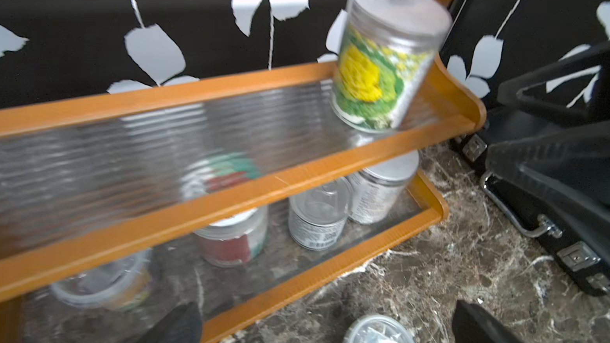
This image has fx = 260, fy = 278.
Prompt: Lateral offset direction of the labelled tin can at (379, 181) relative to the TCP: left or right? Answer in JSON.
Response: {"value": "right"}

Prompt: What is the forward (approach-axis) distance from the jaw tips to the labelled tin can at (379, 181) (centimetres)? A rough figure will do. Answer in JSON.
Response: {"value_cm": 19}

